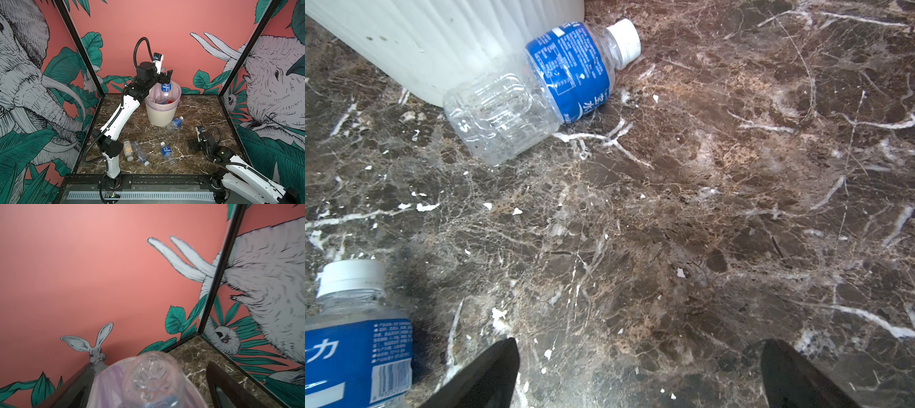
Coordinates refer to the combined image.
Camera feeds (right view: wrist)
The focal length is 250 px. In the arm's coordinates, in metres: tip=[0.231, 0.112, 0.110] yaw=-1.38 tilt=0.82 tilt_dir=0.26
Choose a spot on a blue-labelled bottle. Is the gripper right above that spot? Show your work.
Blue-labelled bottle: pixel (347, 348)
Going straight down, the gripper lands at: (646, 331)
Gap right in the picture ≈ -0.175 m
Gap up in the picture ≈ -0.004 m
Picture right, in the arm's axes = (cos(yaw), sin(yaw)) = (cos(-1.38), sin(-1.38)) = (0.190, -0.982)
Picture up, in the arm's axes = (-sin(yaw), cos(yaw)) = (0.982, 0.190)
Move = gap right × picture right + gap up × picture up = -0.175 × (0.190, -0.982) + (-0.004) × (0.982, 0.190) = (-0.037, 0.171) m
Target = tip + move = (0.231, 0.112) + (-0.037, 0.171) = (0.194, 0.283) m
Length of the move = √((-0.037)² + 0.171²) = 0.175 m
Lined up (within 0.02 m)? 0.175 ≥ 0.02, so no
